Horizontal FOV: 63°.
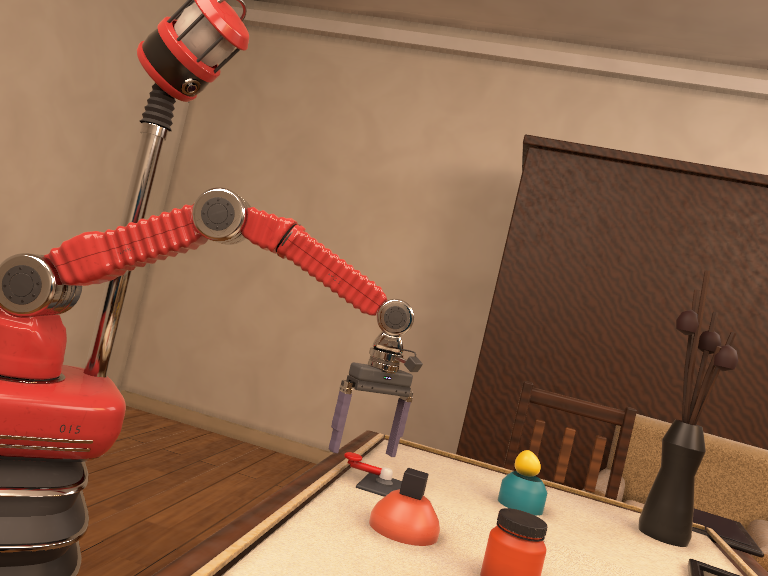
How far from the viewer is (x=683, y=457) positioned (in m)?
1.357

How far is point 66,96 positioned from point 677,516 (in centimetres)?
347.6

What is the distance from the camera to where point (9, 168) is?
3.136 metres

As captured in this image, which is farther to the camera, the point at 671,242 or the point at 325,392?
the point at 325,392

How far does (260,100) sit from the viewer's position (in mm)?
4375

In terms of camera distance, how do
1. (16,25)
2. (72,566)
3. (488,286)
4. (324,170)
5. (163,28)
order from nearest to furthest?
(72,566)
(163,28)
(16,25)
(488,286)
(324,170)

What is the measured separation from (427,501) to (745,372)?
2.528 metres

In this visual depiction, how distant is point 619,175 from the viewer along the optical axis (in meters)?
3.144

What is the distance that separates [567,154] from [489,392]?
1.288 metres

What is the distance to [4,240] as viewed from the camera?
3.206 metres

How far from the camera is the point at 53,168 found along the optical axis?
11.192 feet

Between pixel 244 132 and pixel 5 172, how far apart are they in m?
1.644

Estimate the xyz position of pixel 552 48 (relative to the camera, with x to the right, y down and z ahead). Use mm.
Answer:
(1075, -1528, 3974)

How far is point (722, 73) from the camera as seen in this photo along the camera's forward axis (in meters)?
3.753

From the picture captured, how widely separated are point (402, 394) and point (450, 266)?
2798 millimetres

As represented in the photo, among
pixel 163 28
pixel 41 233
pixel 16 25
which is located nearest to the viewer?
pixel 163 28

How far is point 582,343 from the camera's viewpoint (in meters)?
3.129

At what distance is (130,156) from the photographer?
13.137 feet

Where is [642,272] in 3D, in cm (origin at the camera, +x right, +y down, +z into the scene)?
(128.2, -7.7, 309.1)

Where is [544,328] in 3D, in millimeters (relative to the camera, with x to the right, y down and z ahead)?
(817, 206, 3172)

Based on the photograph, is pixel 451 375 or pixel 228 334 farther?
pixel 228 334

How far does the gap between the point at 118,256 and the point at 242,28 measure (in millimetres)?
572

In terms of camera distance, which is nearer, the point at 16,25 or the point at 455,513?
the point at 455,513
